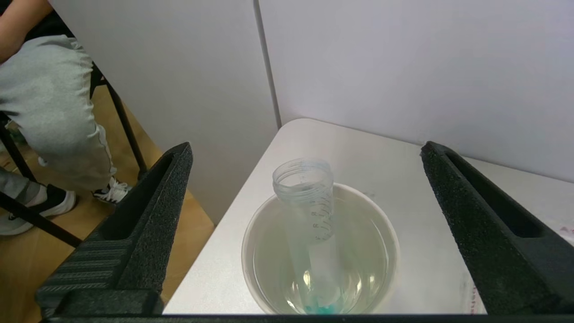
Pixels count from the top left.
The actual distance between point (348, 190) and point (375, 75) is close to 0.134 m.
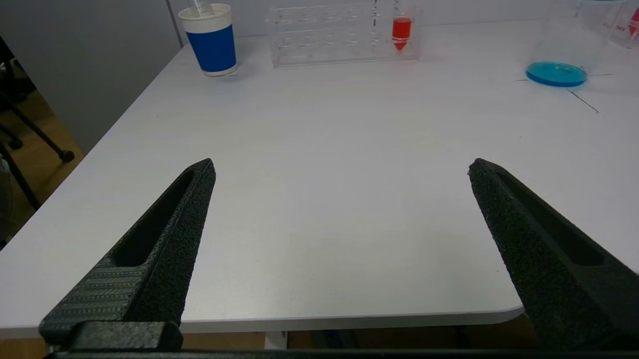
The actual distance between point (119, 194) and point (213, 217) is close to 0.112 m.
